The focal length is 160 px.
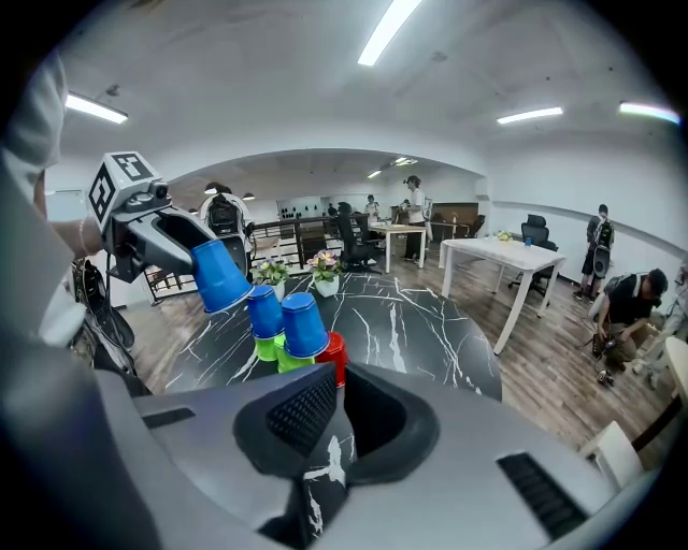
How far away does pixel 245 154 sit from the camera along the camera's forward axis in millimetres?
1794

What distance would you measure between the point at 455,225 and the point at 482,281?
2868 millimetres

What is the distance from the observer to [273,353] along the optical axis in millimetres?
302

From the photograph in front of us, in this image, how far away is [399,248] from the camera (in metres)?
4.00

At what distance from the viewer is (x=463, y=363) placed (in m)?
0.25

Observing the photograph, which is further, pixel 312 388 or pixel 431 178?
pixel 431 178

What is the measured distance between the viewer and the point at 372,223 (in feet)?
10.54

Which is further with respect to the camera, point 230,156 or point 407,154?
point 407,154

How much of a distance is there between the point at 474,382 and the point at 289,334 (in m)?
0.32

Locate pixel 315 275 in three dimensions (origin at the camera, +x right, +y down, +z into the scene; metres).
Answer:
(-0.088, -0.017, 0.491)

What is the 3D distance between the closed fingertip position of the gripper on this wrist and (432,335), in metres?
0.32

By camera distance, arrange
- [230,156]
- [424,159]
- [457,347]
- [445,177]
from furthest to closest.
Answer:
[445,177]
[424,159]
[230,156]
[457,347]

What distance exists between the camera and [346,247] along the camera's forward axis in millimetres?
2267

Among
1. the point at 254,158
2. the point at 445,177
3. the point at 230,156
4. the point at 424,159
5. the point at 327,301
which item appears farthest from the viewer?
the point at 445,177

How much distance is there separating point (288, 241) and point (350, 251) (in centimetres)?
150.3

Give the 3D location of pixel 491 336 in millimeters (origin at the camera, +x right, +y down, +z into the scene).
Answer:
(1387, 523, 1174)

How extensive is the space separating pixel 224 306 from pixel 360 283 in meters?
0.52

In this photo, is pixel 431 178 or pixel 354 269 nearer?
pixel 354 269

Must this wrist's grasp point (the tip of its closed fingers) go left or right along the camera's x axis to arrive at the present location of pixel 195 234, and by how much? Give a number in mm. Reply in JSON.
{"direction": "left", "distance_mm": 205}

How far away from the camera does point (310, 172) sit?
3.69 m

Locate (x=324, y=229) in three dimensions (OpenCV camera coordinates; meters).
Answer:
(-0.404, -1.041, 3.160)

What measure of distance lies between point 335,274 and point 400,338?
0.925 feet

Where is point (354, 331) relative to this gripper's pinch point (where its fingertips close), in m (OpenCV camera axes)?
(0.031, 0.068, 0.275)

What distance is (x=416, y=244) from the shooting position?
119.80 inches

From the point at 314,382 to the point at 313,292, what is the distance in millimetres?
521

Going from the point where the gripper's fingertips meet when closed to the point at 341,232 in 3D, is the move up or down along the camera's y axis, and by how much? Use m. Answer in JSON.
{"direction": "up", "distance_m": 0.741}

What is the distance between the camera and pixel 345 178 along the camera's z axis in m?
4.04
